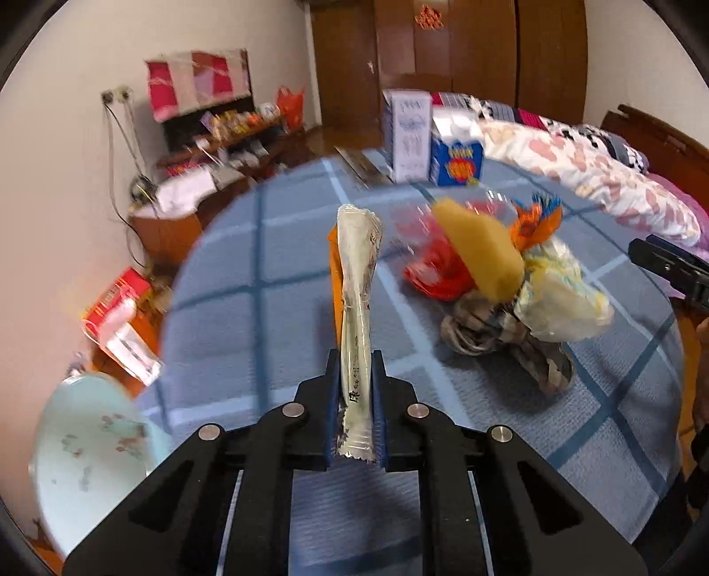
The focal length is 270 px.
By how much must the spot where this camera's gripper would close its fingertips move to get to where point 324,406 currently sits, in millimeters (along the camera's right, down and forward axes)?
(-10, 2, -48)

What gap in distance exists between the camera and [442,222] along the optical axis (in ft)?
0.547

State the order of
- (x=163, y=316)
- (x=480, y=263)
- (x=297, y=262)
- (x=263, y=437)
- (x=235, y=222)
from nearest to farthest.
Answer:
(x=263, y=437), (x=480, y=263), (x=297, y=262), (x=235, y=222), (x=163, y=316)

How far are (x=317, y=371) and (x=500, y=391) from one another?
0.380 feet

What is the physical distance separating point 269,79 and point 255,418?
9.818 feet

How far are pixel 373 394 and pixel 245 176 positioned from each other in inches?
55.76

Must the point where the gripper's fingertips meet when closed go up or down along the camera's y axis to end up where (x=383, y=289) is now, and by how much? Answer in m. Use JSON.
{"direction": "up", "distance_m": 0.036}

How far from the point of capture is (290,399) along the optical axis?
14.7cm

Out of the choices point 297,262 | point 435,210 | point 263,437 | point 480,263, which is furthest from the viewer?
point 297,262

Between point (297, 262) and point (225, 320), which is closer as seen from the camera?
point (225, 320)

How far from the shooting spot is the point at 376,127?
3.337m

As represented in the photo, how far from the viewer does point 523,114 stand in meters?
1.214

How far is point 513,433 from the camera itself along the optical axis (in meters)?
0.062

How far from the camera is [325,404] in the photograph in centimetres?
8.3

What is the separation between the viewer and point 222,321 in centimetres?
19.2

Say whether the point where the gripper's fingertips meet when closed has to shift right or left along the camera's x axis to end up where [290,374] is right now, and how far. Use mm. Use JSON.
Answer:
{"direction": "left", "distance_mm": 40}

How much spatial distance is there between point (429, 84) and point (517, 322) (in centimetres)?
339.4

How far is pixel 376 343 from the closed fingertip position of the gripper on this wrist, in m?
0.051

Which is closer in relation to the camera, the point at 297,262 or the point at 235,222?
the point at 297,262

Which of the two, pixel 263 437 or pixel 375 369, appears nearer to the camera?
pixel 263 437

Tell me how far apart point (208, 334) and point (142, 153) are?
143.4 cm

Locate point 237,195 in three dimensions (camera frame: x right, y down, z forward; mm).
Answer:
(-589, -482, 1219)

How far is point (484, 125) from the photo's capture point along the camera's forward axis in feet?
3.482

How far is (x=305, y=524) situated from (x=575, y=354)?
209 millimetres

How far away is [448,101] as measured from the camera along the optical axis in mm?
1275

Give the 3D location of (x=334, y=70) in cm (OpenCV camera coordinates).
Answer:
(-29.1, -306.9, 286.7)

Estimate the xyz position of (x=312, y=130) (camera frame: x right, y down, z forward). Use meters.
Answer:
(-0.616, -2.308, 3.390)
